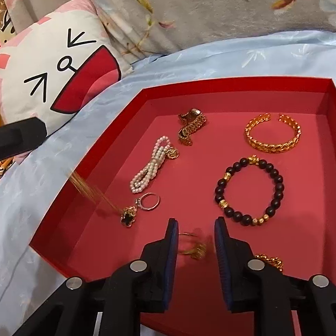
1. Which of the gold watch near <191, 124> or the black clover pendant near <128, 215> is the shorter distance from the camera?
the black clover pendant
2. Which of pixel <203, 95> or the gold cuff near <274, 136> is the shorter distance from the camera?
the gold cuff near <274, 136>
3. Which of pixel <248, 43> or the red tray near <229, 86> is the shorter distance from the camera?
the red tray near <229, 86>
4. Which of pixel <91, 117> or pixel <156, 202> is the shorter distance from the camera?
pixel <156, 202>
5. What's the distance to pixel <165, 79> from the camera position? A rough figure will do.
374 millimeters
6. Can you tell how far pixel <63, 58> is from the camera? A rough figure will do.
395 millimeters
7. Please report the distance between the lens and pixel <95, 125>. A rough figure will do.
379 millimeters
